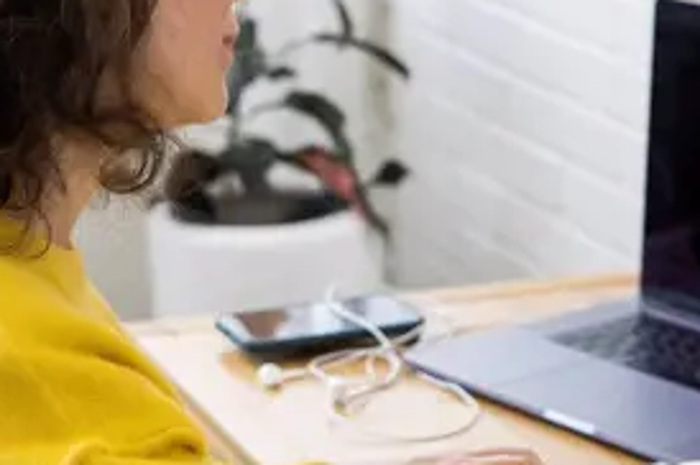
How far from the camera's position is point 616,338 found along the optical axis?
1.59 metres

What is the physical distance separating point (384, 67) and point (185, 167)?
1100mm

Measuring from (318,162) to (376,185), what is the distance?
170mm

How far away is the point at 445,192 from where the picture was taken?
2.42 meters

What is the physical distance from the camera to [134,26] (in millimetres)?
1035

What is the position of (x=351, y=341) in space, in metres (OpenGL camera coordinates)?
(0.00, -0.09, -1.60)

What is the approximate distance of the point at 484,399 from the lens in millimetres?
1490

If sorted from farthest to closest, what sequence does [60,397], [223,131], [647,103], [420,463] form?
[223,131] → [647,103] → [420,463] → [60,397]

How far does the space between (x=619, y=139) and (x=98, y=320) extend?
3.46 ft

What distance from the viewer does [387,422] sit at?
1.45 m

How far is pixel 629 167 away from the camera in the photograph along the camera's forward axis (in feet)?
6.54

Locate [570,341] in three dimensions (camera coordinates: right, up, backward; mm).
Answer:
(175, -86, -1587)

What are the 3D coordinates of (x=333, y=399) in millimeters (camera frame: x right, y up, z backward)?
(-12, -124, -1495)

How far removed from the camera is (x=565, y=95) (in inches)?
82.9

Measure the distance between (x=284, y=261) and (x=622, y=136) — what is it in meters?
0.42

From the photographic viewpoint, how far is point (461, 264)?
94.9 inches

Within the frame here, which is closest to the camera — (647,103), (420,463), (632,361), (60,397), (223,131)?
(60,397)

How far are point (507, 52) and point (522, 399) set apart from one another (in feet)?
2.70

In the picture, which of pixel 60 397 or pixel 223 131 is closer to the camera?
pixel 60 397

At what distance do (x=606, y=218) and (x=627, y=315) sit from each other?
42cm

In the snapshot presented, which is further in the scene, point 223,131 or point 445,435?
point 223,131

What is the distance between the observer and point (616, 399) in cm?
145

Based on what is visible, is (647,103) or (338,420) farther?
(647,103)
